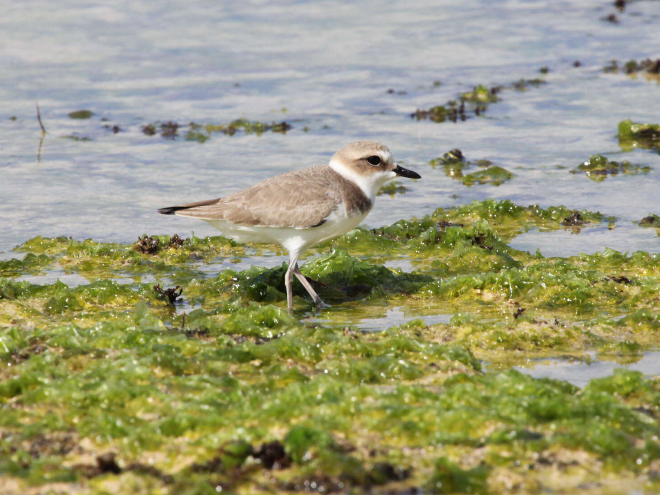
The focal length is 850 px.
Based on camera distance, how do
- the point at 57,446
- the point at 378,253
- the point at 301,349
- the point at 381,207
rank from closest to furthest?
the point at 57,446 → the point at 301,349 → the point at 378,253 → the point at 381,207

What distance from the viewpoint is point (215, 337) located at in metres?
6.26

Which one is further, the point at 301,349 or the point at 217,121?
the point at 217,121

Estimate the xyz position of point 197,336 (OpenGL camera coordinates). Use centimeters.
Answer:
(-97, -65, -623)

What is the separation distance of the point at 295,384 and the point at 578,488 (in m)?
1.73

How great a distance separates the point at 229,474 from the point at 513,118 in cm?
1120

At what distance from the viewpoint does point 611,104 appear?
1467cm

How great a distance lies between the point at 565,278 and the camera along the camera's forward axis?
7529 millimetres

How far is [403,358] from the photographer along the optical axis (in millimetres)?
5657

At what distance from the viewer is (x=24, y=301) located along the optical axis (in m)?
7.30

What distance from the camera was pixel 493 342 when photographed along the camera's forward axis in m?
6.19

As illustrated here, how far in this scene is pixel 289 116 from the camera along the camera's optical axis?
47.1ft

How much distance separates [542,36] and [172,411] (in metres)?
16.7

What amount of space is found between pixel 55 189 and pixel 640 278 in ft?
24.2

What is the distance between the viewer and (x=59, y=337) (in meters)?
5.72

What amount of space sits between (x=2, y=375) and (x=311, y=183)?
3297 mm

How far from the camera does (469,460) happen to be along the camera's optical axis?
4.32m

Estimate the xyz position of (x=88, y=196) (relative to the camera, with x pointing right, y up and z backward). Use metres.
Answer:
(-3.10, 0.65, -10.95)

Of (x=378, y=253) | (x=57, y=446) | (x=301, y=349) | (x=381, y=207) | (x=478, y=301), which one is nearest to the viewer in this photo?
(x=57, y=446)

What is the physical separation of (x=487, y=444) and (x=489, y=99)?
37.5 ft

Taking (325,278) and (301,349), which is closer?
(301,349)

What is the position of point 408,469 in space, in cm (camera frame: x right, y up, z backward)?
(39, -111, -424)

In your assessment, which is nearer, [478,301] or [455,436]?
[455,436]
